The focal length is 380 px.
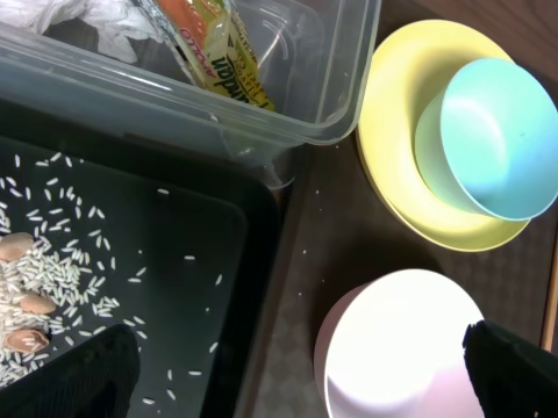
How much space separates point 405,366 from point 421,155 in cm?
15.7

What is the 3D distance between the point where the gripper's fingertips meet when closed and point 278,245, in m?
0.118

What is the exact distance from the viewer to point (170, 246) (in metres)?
0.232

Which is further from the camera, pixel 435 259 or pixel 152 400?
pixel 435 259

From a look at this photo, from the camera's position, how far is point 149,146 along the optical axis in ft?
0.670

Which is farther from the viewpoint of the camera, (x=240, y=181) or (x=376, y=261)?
(x=376, y=261)

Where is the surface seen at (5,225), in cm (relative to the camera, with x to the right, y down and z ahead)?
(-14.6, 0.9, 20.8)

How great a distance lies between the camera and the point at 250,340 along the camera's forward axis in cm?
21.4

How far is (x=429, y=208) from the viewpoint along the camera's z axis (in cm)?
28.8

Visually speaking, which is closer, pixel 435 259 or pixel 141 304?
pixel 141 304

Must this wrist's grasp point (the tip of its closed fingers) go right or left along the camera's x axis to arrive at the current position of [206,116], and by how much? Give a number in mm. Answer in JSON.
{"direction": "left", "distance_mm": 35}

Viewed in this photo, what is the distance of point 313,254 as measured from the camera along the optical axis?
25.8cm

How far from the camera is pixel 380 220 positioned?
10.94 inches

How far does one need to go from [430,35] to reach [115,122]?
0.249m

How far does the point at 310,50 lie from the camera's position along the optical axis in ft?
0.901

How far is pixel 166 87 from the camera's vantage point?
14.3cm

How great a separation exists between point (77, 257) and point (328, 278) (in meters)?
0.154

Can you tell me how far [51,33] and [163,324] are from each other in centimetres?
17.5

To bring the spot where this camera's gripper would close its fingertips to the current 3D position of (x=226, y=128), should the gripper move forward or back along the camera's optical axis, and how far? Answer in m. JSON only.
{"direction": "forward", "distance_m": 0.084}

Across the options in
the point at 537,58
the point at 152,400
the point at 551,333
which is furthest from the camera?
the point at 537,58

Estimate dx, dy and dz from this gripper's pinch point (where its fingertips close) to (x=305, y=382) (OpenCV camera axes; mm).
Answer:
(13, 79, 149)

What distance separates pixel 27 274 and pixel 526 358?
0.746 ft

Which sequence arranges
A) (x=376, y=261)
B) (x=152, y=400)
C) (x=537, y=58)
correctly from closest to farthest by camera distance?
(x=152, y=400)
(x=376, y=261)
(x=537, y=58)

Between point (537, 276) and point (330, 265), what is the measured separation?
0.651 feet

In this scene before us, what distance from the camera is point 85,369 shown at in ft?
0.244

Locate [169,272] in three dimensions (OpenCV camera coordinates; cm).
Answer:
(-6.5, 3.8, 23.0)

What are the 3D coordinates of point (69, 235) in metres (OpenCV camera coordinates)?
(-0.117, 0.015, 0.216)
